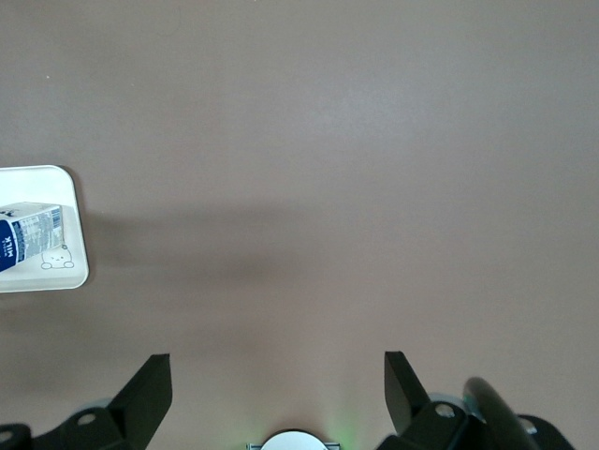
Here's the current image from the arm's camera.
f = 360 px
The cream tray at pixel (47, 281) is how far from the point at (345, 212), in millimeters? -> 547 mm
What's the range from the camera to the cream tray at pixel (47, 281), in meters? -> 0.644 m
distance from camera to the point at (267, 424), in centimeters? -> 70.9 cm
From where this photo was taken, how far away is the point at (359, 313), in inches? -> 26.0 in
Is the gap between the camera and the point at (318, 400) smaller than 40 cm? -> no
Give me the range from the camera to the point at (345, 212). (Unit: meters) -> 0.623 m
